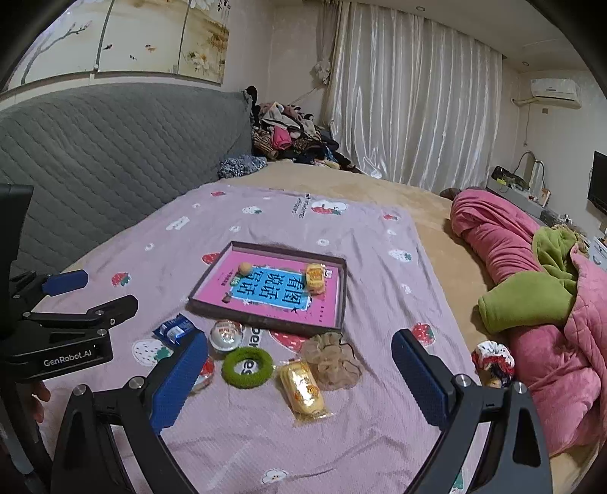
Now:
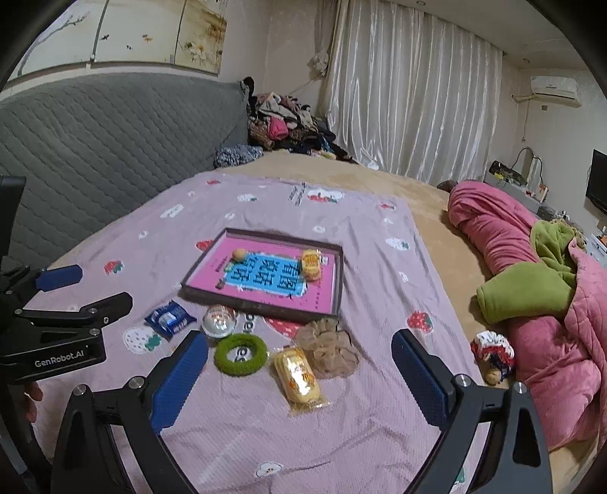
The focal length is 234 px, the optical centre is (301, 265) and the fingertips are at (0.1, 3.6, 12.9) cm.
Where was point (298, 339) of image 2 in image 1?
[303, 352]
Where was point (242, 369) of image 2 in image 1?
[249, 382]
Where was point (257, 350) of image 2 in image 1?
[263, 363]
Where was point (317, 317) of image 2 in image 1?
[321, 330]
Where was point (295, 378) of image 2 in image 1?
[300, 390]
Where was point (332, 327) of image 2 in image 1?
[335, 341]
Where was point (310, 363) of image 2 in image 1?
[314, 376]
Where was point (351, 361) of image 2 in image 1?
[354, 373]
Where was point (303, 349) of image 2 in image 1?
[308, 362]
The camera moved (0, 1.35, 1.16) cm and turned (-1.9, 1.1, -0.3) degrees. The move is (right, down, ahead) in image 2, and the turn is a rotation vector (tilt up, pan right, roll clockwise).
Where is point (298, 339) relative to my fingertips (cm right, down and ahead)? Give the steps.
In image 1: (303, 352)
Lens distortion: small
With the camera's turn undone = (303, 352) rotated by (1.9, -1.1, 0.3) degrees = (298, 343)
Parallax in y = 343 − 339 = 4 px, too small to triangulate
Estimated depth ≈ 34.2 cm
Right of the camera ≈ -0.4 cm
Down from the camera ≈ 11.1 cm
From the fingertips = (right, down, depth) − fingertips = (-0.4, 11.1, 34.2) − (0.1, 3.6, 12.9) = (-0.5, 7.5, 21.3) cm
Would closing now pinch that exact spot? no
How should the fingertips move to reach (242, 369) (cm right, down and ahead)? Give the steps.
In image 1: (249, 382)
Lens distortion: too large to triangulate
Estimated depth ≈ 29.2 cm
Right of the camera ≈ -8.1 cm
Down from the camera ≈ 14.3 cm
From the fingertips = (right, down, depth) − fingertips = (-8.1, 14.3, 29.2) − (0.1, 3.6, 12.9) = (-8.2, 10.7, 16.3) cm
Would closing now pinch that exact spot? no
